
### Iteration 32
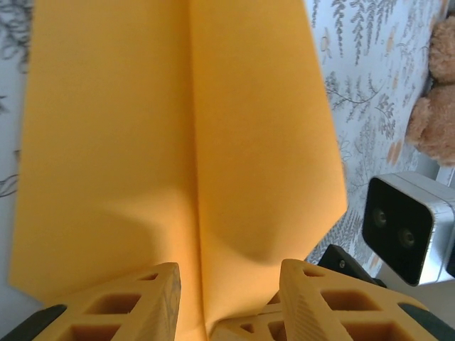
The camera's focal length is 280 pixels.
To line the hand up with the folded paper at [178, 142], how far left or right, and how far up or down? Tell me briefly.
Approximately 1.8 cm left and 3.9 cm up.
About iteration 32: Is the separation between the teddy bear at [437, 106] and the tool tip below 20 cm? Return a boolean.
False

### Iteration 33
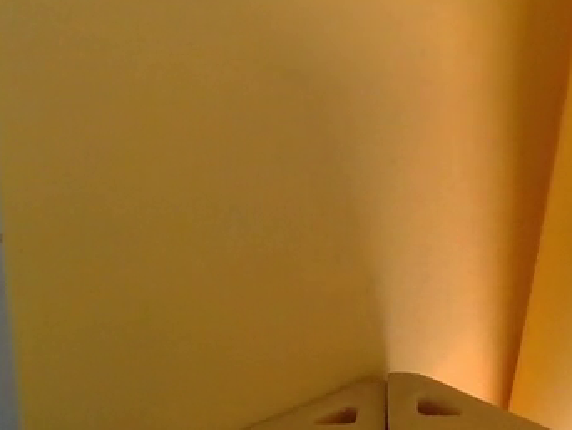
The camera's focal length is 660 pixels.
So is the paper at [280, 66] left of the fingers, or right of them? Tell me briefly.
Pretty sure it's left.

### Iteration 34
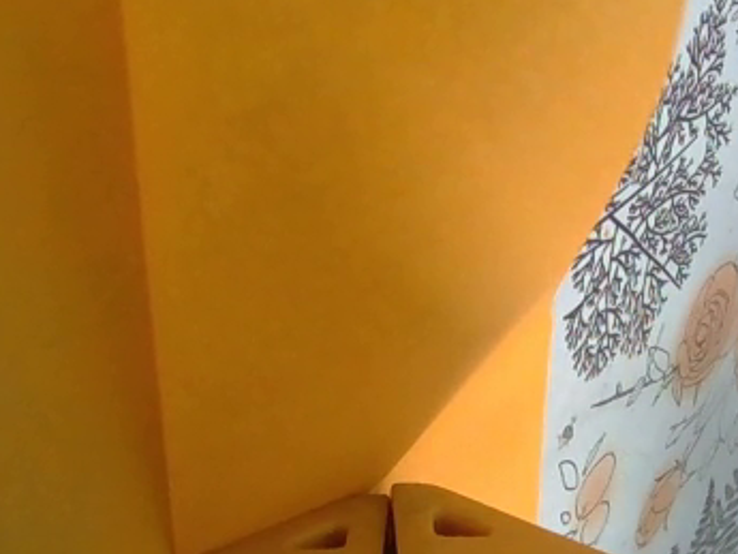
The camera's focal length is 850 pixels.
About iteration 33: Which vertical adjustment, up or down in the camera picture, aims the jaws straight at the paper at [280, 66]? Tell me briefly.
Up.
